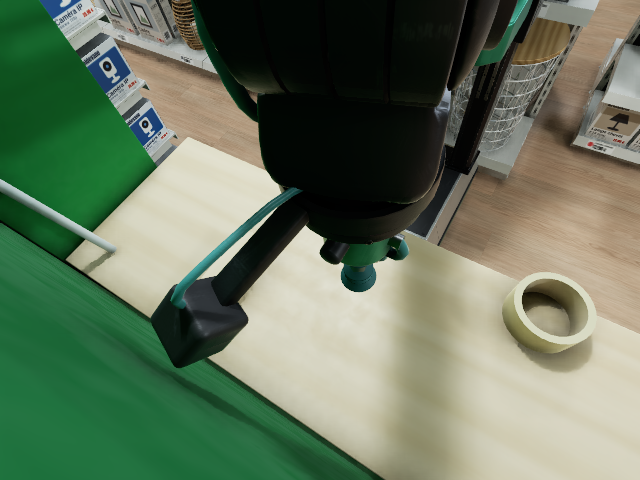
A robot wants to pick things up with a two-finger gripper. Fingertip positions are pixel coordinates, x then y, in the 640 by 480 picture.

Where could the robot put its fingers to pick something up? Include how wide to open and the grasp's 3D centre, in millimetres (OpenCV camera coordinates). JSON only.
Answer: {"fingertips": [[559, 330], [581, 352]], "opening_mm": 33, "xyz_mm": [316, 127, 466]}

